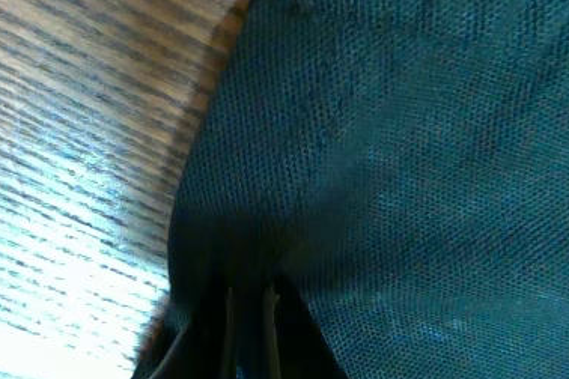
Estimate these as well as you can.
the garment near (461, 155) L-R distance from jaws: 4.1 cm to the right
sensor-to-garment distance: 9.3 cm
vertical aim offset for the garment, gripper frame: 2.6 cm up
